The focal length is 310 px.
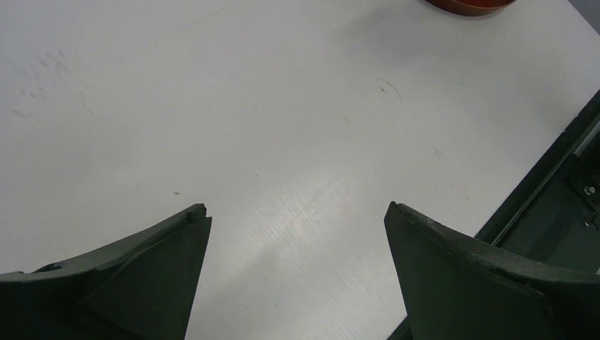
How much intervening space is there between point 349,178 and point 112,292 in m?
0.33

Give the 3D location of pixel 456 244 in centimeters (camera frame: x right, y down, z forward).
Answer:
(4.6, 2.2, 9.2)

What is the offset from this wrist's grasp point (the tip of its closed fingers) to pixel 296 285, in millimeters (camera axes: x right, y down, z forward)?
(-8, 104, 184)

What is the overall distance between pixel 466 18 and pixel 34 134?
0.64m

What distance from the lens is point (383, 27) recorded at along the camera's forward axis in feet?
1.54

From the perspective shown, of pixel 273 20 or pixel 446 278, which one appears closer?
pixel 446 278

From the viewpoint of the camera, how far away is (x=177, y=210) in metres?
0.33

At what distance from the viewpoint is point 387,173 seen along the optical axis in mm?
400

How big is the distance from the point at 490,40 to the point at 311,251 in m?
0.48

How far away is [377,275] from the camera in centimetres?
35.8

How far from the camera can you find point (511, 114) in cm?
48.6

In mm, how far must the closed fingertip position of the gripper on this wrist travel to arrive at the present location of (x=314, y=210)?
214

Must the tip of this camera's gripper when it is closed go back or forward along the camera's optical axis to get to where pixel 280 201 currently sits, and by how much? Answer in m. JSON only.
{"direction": "forward", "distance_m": 0.206}

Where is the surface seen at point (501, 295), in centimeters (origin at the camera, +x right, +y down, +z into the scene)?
(4.3, 2.7, 6.6)

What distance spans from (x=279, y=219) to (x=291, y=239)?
0.03 metres

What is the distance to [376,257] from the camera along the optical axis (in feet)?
1.20

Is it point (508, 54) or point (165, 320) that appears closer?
point (165, 320)

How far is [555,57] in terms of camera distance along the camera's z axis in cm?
55.5

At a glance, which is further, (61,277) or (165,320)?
(165,320)

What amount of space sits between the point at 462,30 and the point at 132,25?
500 millimetres

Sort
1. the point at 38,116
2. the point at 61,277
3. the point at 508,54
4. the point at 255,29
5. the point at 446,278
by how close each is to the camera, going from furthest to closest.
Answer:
the point at 508,54 > the point at 255,29 > the point at 38,116 > the point at 446,278 > the point at 61,277

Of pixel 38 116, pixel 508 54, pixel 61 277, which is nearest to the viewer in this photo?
pixel 61 277

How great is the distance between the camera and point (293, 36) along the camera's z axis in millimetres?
424

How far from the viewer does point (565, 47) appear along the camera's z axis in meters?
0.57

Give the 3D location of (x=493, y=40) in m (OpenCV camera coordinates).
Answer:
(0.327, -0.228, 0.526)

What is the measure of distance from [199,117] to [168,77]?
0.205 feet

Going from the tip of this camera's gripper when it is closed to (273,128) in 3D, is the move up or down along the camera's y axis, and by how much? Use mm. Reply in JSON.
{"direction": "up", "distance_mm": 72}
